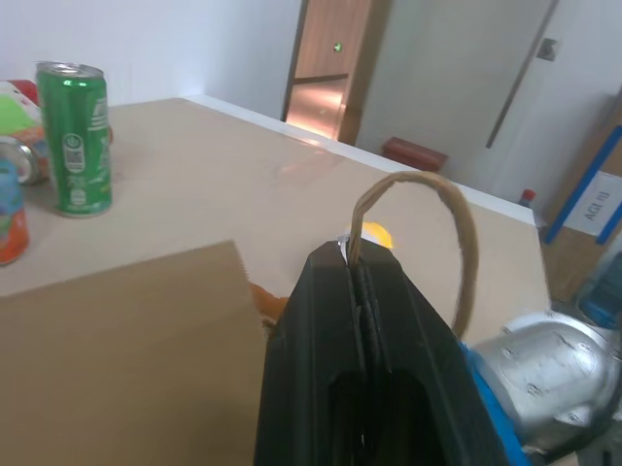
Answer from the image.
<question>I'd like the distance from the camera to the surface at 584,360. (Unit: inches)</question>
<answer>8.1 inches or so.</answer>
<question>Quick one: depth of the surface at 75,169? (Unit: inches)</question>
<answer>The depth is 14.4 inches.</answer>
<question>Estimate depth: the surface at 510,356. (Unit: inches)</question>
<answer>Close to 8.2 inches.</answer>
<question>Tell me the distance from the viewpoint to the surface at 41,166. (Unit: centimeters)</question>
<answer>Somewhere near 40.4 centimeters.</answer>
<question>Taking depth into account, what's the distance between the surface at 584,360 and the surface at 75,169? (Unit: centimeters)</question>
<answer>Approximately 42.6 centimeters.</answer>
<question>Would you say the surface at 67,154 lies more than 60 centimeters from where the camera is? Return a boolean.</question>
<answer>False</answer>
